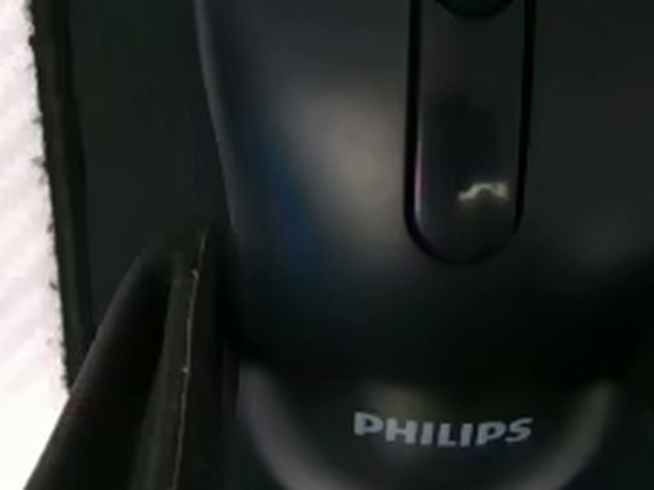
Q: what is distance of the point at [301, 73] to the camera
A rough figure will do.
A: approx. 9 cm
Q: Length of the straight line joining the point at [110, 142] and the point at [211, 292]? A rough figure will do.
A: approx. 3 cm
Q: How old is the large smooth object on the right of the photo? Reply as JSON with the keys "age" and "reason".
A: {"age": null, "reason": "The photo doesn't show how old the object is."}
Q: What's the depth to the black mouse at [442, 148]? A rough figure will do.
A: approx. 9 cm
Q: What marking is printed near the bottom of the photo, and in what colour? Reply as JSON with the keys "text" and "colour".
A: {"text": "PHILIPS", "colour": "light grey"}
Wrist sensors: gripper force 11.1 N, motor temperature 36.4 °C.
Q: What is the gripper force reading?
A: 11.1 N
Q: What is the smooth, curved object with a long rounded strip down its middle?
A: It is a black computer mouse.
